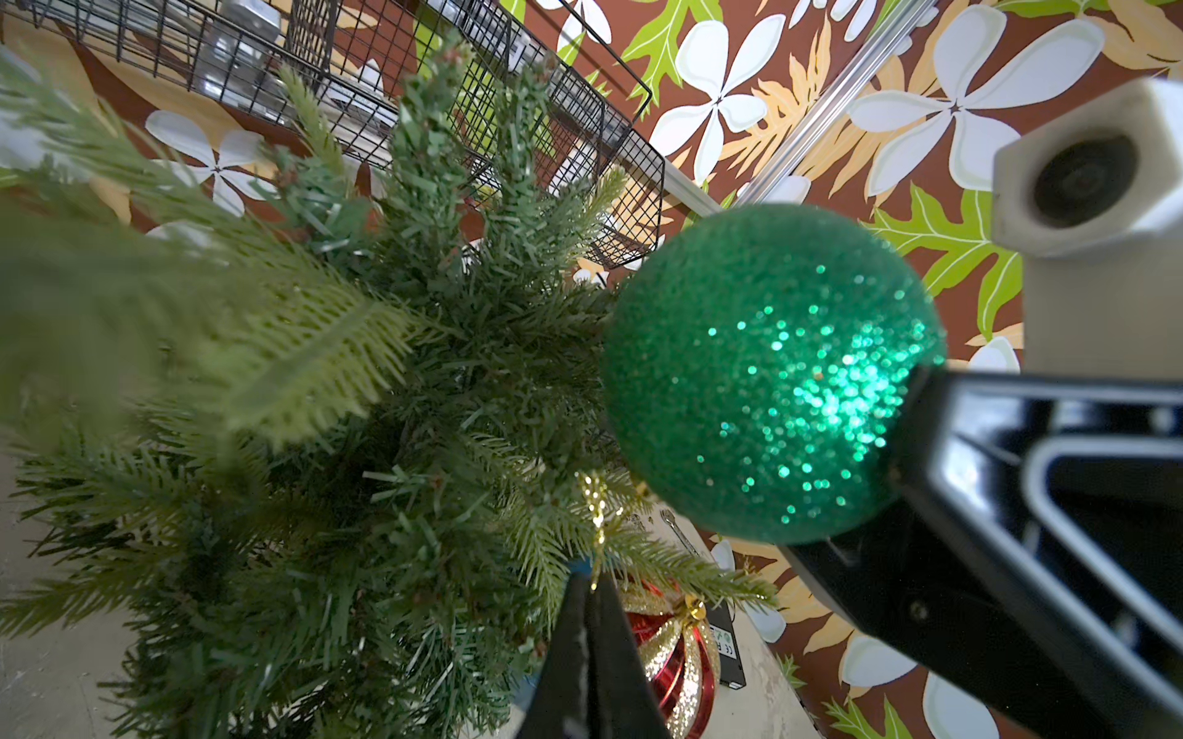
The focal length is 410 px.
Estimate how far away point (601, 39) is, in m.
0.45
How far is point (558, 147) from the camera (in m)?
0.51
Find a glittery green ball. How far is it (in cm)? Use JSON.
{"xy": [774, 327], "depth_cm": 5.6}
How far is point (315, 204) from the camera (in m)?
0.11
